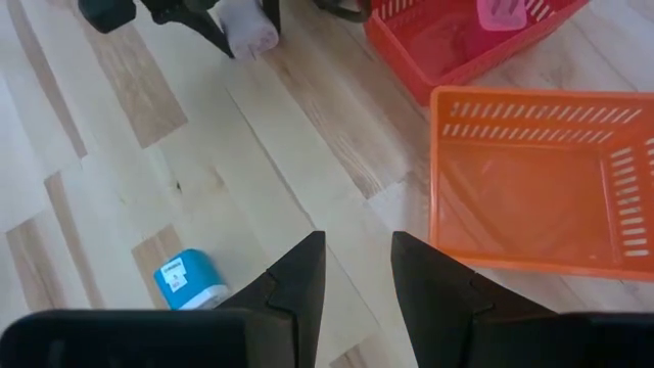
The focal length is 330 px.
Query: Measured horizontally, which side edge of the photo is a shorter distance from the orange basket at pixel x=544, y=153: right or left?
Result: right
Query: Does the orange basket at pixel x=544, y=153 lie within pixel columns 0 to width / 2?
Result: no
